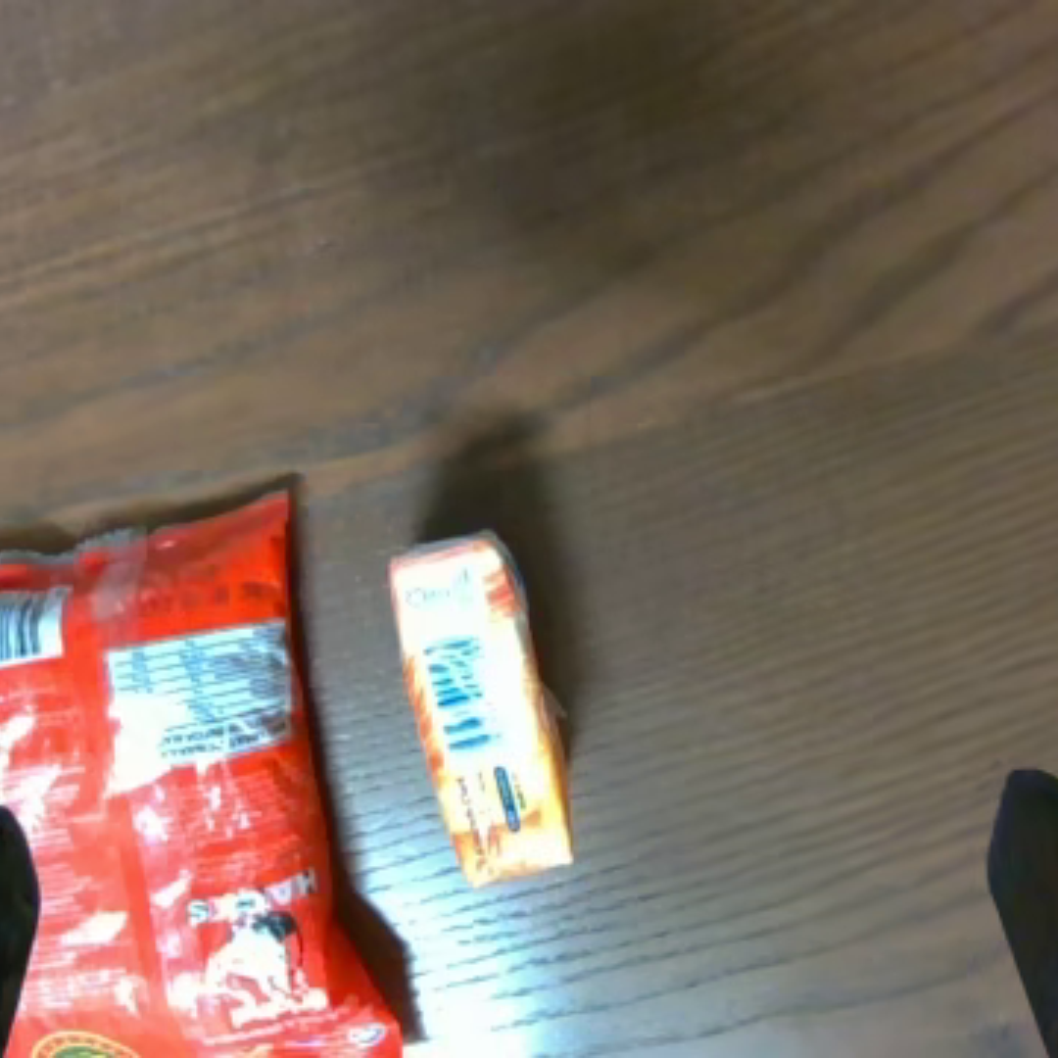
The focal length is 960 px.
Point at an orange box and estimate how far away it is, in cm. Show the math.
Position in the image: (474, 686)
Edge pixels: (441, 544), (523, 875)
Apparent span = sqrt((523 - 441)^2 + (875 - 544)^2) = 341 px
Real span: about 7.6 cm
Distance = focal length * real span / apparent span = 960 * 7.6 / 341 = 21.4 cm
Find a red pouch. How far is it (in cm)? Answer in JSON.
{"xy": [95, 659], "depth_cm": 23.2}
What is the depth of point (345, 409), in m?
0.261
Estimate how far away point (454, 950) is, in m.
0.261
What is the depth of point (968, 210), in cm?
25.5
